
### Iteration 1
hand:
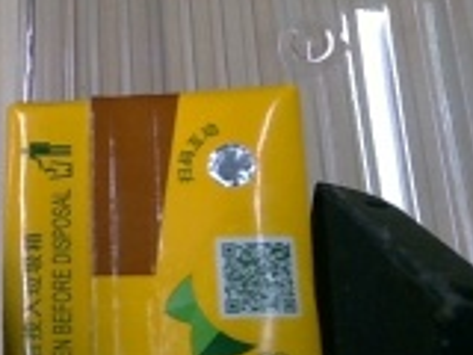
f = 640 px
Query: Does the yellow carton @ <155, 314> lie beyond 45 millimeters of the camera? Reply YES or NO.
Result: YES
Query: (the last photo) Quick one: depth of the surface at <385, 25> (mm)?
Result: 228
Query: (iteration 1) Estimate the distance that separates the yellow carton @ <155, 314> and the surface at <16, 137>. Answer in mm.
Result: 30

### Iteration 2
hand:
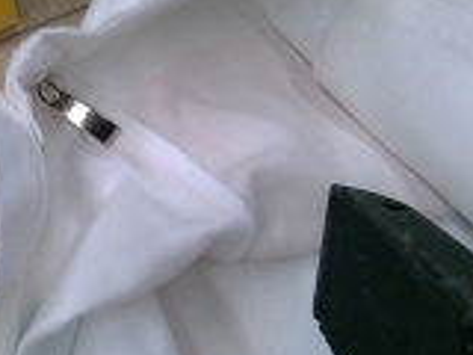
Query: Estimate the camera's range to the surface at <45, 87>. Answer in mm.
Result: 215
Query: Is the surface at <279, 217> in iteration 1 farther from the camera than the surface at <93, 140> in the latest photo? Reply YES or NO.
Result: NO
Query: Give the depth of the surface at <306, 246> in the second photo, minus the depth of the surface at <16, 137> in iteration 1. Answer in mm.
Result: 144
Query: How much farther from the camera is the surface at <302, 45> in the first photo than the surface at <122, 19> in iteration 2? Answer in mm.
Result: 29
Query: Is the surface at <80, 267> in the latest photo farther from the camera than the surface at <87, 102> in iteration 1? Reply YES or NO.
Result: YES
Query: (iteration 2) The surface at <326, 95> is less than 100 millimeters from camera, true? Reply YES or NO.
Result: NO
